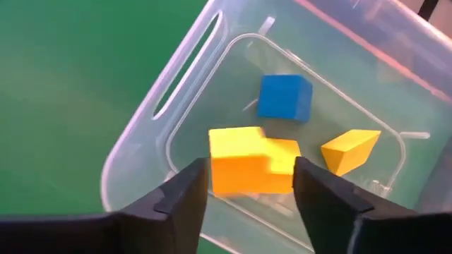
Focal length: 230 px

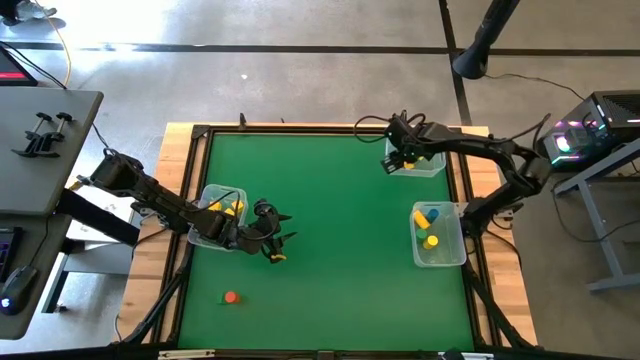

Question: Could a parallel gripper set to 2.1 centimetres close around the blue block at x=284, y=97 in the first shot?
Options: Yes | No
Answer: No

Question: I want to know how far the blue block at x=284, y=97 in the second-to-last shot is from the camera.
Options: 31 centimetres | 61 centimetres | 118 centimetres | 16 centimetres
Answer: 16 centimetres

